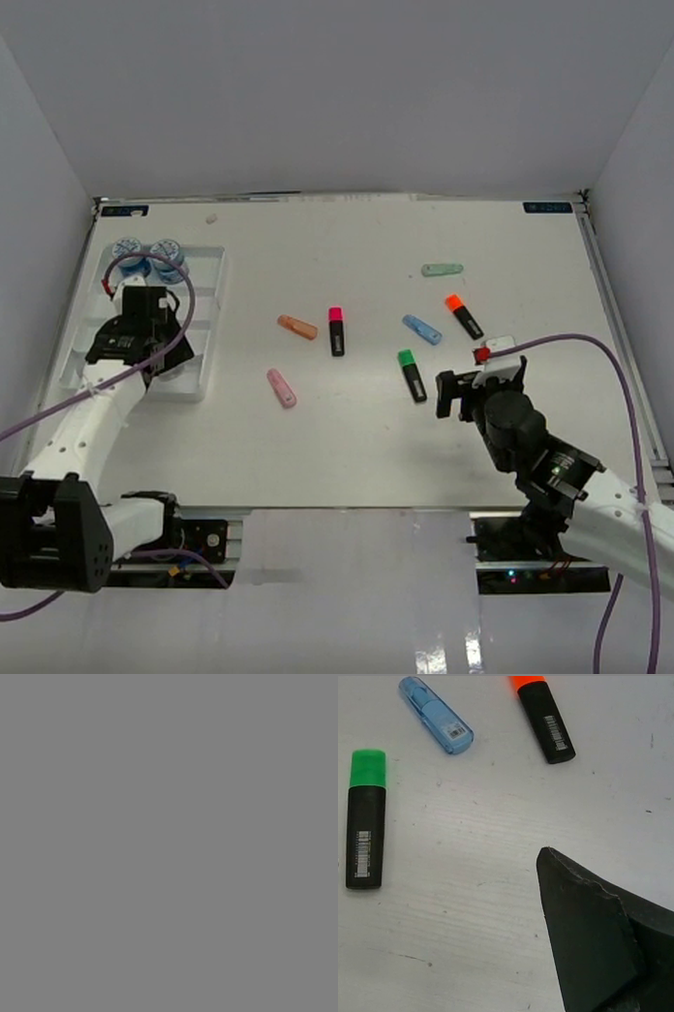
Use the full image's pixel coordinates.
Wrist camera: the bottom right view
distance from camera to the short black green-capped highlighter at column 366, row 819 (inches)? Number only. 10.5
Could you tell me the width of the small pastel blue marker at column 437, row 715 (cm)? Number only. 2.5
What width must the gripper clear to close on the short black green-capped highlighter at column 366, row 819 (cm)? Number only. 2.7
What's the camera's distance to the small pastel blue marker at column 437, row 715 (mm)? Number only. 307
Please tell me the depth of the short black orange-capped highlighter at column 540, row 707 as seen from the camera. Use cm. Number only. 31.4
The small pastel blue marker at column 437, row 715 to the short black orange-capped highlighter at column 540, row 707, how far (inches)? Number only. 3.4
